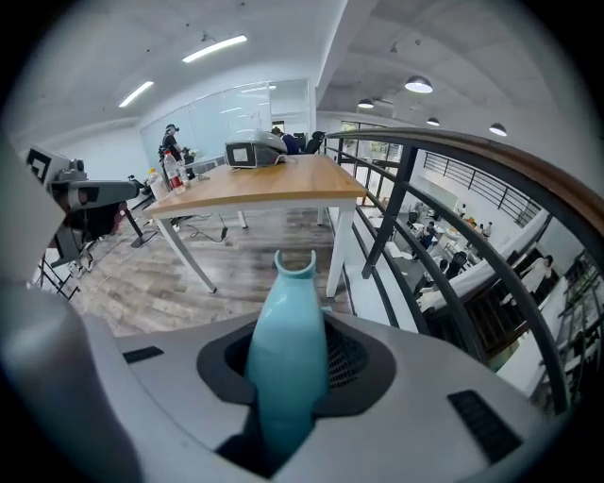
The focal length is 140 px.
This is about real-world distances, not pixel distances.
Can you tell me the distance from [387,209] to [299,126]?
5591 mm

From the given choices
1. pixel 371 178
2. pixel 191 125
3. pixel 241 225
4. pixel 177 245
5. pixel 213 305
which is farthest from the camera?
pixel 371 178

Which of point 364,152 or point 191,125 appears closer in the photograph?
point 191,125

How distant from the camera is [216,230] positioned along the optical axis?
167.8 centimetres

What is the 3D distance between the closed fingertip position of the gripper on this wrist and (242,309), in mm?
988

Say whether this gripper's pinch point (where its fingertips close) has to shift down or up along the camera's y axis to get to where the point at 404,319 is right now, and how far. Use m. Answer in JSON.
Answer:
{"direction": "down", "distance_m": 0.384}

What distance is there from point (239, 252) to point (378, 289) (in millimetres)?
1236

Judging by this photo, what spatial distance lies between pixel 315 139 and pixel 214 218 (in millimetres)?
2091

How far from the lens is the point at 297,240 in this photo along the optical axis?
1469mm

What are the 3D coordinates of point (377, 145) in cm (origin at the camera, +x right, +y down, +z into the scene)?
(351.1, -434.3, 546.7)

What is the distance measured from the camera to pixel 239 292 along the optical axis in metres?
1.001

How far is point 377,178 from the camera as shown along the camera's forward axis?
21.016 ft

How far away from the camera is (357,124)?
193.99 inches

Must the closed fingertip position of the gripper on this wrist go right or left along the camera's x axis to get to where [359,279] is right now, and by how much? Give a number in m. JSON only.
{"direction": "right", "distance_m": 0.425}

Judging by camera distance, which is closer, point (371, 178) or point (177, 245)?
point (177, 245)

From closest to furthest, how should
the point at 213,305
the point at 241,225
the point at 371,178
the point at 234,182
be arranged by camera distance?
the point at 234,182 < the point at 213,305 < the point at 241,225 < the point at 371,178

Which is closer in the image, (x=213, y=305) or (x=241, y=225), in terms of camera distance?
(x=213, y=305)

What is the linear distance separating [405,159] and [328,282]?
0.760m

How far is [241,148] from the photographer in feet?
2.467

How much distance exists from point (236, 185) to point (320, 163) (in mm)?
530

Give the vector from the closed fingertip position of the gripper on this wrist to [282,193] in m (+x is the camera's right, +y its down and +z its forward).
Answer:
(-0.054, -0.204, 0.351)

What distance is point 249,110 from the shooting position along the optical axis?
261.1 cm

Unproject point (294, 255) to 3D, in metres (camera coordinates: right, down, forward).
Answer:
(-0.057, 0.144, 1.301)

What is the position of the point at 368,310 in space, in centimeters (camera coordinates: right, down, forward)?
(41.6, 44.1, 78.3)

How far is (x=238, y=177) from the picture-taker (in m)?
0.666

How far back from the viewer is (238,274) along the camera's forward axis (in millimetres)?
1134

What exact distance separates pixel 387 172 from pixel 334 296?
85.2 centimetres
